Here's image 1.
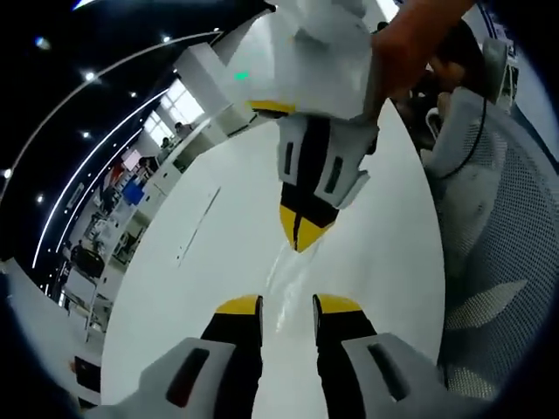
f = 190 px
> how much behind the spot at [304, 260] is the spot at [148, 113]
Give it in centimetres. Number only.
407.5
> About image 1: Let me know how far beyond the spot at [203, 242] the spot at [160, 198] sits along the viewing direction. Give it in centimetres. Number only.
155.5
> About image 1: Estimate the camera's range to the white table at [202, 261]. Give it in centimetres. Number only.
40.7
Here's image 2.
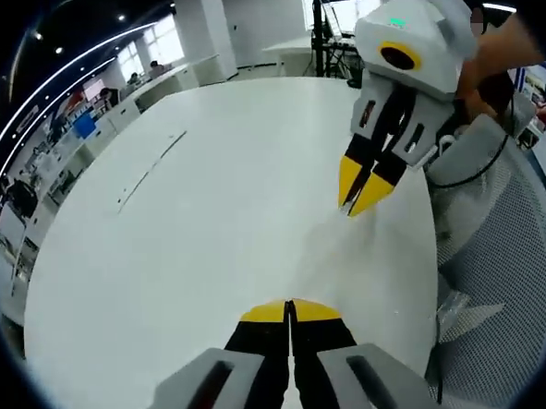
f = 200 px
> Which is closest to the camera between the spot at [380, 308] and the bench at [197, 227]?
spot at [380, 308]
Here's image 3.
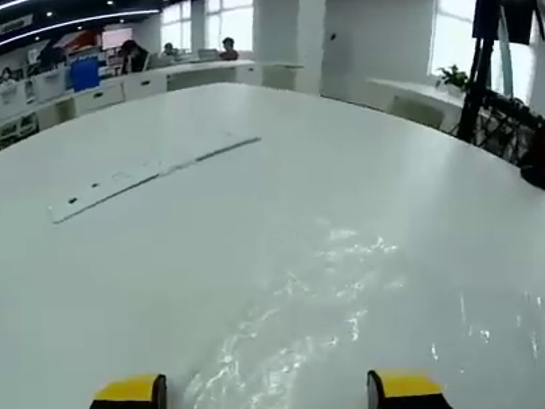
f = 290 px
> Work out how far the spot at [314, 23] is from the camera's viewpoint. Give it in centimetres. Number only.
375.0
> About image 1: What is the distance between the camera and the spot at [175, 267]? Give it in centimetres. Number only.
45.1
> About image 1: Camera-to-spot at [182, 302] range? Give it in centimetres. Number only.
35.0
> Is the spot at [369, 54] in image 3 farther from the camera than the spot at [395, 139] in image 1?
yes
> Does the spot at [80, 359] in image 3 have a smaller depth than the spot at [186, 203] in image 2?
yes
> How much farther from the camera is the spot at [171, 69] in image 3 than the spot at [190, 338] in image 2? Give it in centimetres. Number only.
236.8
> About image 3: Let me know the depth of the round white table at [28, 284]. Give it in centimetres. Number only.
15.4
